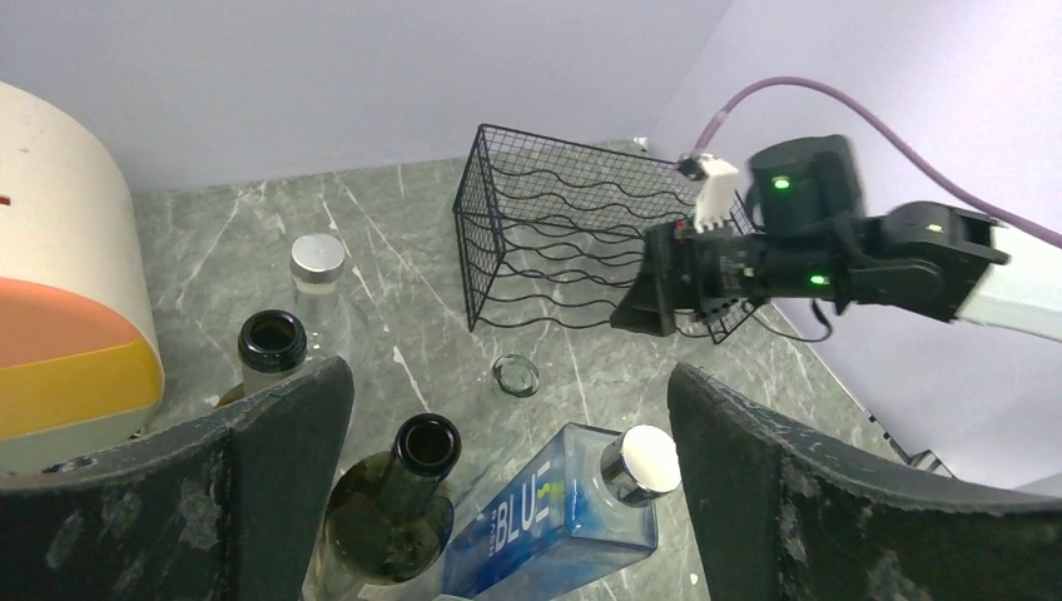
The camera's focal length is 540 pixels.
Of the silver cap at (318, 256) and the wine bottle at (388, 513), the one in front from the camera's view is the wine bottle.
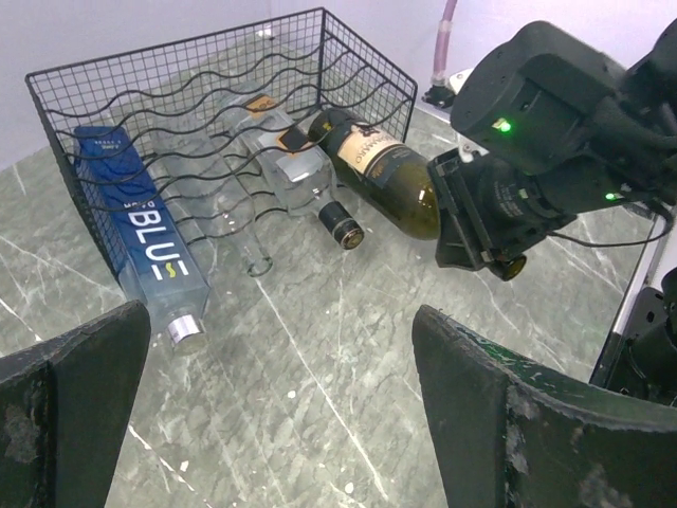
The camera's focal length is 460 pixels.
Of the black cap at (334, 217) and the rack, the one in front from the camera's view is the black cap.
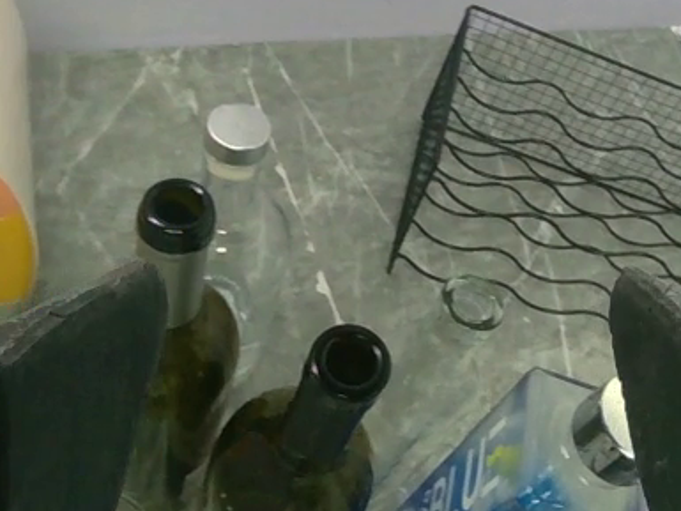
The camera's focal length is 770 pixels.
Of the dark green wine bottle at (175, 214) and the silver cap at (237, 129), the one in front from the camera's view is the dark green wine bottle.
